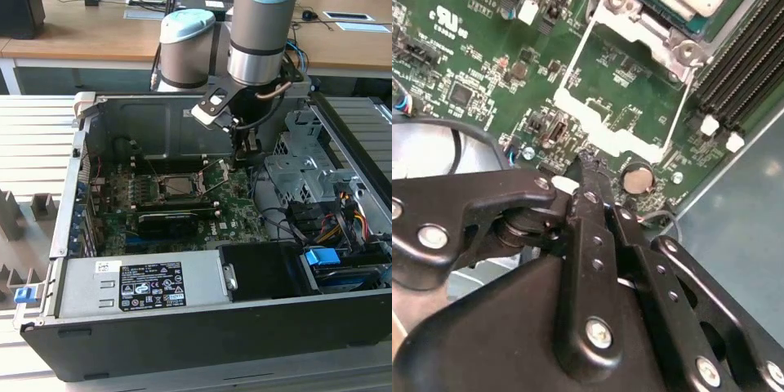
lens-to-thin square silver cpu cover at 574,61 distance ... 17.6 cm.
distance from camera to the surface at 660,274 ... 9.3 cm.
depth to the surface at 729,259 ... 26.7 cm.
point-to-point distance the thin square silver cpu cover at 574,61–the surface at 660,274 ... 12.9 cm.
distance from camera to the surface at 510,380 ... 5.3 cm.
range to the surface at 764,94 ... 19.3 cm.
